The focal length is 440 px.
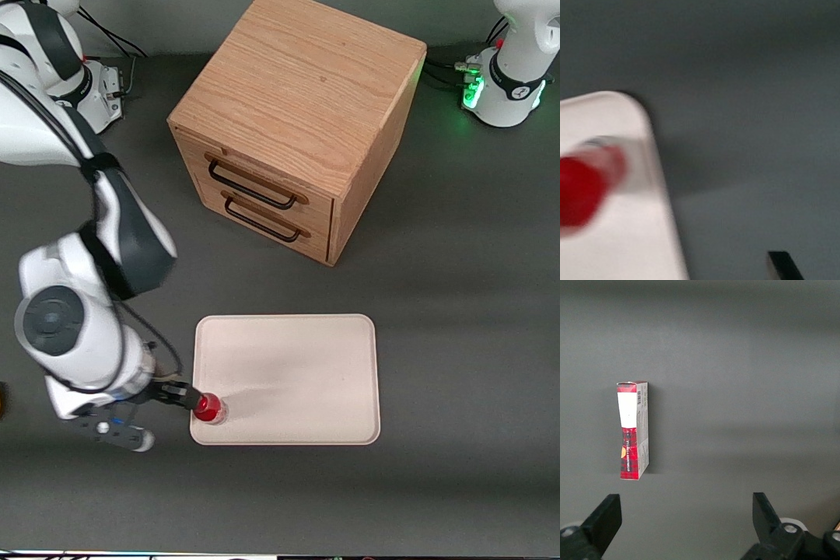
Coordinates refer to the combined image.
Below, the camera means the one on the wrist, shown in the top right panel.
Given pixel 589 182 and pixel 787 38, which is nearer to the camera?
pixel 589 182

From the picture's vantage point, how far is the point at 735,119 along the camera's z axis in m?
0.384

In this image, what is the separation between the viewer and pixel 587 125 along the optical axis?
0.378 meters

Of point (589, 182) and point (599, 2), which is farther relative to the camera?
point (599, 2)

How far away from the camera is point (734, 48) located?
0.376 meters

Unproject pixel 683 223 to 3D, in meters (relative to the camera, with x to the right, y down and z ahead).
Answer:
(-0.016, 0.074, 0.394)

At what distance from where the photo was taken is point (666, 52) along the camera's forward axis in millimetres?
374

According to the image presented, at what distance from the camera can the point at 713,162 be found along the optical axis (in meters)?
0.388

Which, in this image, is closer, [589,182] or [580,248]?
[589,182]

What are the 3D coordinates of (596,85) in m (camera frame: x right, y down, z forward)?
(-0.092, -0.048, 0.376)

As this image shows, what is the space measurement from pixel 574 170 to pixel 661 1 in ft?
0.618

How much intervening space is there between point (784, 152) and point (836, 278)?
0.123 metres

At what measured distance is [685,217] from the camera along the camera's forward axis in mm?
394

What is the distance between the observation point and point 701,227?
1.298ft

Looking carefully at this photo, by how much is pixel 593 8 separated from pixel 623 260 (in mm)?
227

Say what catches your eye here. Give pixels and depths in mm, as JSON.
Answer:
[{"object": "coke bottle", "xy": [567, 191], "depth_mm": 237}]

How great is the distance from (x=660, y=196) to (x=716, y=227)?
5.8cm

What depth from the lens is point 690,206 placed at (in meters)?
0.393
